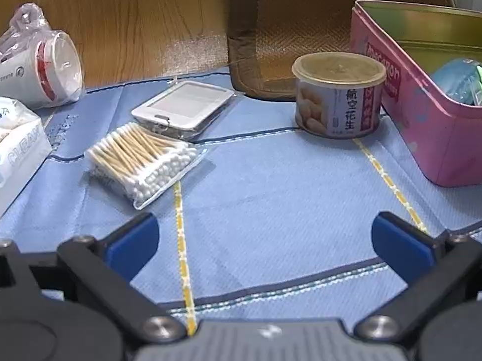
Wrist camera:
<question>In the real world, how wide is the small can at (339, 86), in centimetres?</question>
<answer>Looks like 7.5 cm.</answer>
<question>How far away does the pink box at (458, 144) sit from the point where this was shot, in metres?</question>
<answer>Maybe 0.243 m.</answer>
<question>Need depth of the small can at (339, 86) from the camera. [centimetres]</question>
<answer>I'd estimate 30.1 cm.</answer>
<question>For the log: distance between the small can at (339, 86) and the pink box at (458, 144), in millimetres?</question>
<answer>That's roughly 108 mm.</answer>
